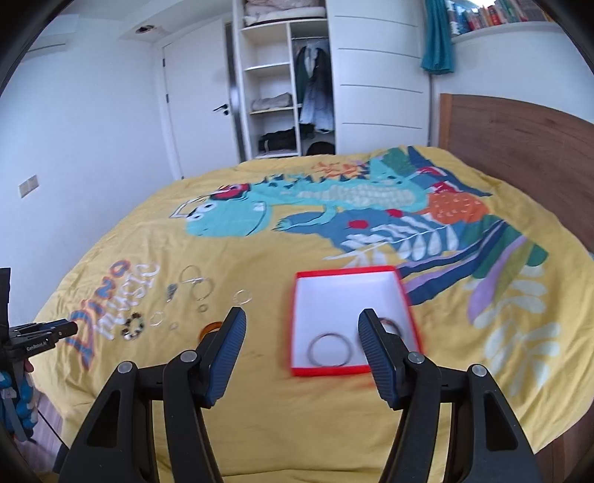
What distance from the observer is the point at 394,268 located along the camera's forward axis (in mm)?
446

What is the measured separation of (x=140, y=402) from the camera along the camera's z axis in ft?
0.162

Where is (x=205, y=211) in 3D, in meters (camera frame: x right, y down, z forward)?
(-0.379, -0.165, 0.832)

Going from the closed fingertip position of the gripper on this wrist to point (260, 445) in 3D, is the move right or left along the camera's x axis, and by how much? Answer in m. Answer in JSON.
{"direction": "left", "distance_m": 0.058}

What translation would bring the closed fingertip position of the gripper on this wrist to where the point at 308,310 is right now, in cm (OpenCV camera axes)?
(1.0, 7.1, 29.6)

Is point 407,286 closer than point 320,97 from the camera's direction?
Yes

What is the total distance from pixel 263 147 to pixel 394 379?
1.960m

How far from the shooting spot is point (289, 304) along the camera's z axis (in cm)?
44.1

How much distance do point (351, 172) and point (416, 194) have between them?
1.176 ft

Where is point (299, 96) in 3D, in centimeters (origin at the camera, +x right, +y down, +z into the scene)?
(-1.9, -118.6, 143.6)

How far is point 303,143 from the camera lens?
1.682 metres

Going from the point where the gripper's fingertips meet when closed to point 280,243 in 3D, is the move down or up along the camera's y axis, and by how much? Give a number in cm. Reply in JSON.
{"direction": "up", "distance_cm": 6.3}

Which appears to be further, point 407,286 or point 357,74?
point 357,74

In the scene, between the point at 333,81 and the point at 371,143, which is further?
the point at 371,143

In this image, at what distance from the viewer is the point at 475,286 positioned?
39.6 cm

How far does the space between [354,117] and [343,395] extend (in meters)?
1.661

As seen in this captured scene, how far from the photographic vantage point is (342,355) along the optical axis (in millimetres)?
344

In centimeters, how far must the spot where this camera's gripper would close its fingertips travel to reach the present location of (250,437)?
25.6

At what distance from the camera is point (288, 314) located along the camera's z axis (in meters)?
0.422

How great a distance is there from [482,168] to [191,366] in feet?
4.373

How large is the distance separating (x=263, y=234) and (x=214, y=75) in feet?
6.463

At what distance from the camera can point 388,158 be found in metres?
1.075

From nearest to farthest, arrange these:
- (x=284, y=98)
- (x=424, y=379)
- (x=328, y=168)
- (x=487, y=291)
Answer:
(x=424, y=379), (x=487, y=291), (x=328, y=168), (x=284, y=98)

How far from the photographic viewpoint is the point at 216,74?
153.2 cm

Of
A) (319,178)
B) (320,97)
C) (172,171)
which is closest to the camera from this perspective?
(319,178)

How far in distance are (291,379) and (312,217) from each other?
0.497 m

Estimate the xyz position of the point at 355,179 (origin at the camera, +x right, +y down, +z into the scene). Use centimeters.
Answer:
(23.2, -31.9, 94.0)
